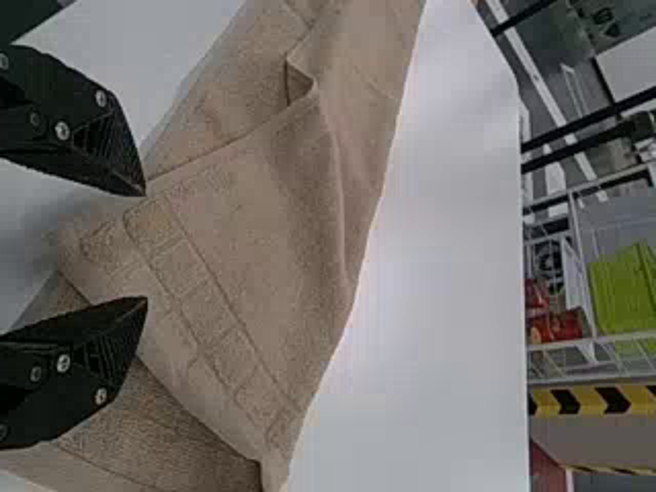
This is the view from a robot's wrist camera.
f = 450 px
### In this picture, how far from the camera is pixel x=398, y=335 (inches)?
16.0 in.

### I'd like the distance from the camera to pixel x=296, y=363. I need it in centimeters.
28.6 cm.

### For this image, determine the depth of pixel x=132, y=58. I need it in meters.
0.272 m.

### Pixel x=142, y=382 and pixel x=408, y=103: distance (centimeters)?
47.2 cm.

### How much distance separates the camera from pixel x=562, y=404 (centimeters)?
213.3 cm.

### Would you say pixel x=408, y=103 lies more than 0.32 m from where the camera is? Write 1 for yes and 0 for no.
1

